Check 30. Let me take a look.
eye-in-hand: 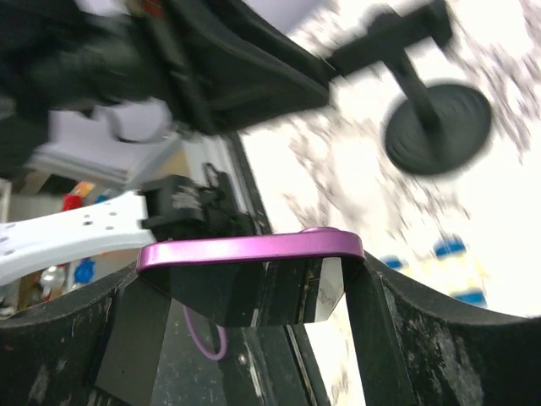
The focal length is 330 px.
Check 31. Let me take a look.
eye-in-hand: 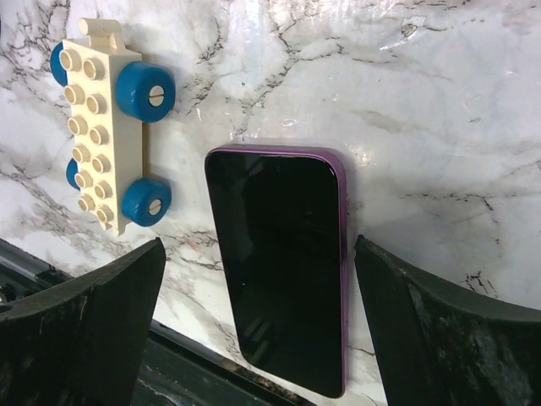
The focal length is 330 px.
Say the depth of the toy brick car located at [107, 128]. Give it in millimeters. ~163 mm.
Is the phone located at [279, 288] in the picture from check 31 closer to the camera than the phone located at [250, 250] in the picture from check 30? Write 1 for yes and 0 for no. 0
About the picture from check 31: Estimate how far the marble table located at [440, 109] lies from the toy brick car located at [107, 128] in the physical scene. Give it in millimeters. ~149 mm.
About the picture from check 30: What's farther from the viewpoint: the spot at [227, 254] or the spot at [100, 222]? The spot at [100, 222].
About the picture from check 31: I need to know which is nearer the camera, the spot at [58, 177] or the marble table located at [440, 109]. The marble table located at [440, 109].
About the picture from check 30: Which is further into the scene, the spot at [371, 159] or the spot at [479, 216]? The spot at [371, 159].
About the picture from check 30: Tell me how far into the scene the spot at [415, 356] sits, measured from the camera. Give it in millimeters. ~70 mm.
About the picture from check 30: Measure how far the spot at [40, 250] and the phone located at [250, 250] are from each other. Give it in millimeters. ~378 mm.
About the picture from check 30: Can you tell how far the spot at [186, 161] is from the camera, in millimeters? ~638 mm.
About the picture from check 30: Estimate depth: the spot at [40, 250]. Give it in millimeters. ~370 mm.
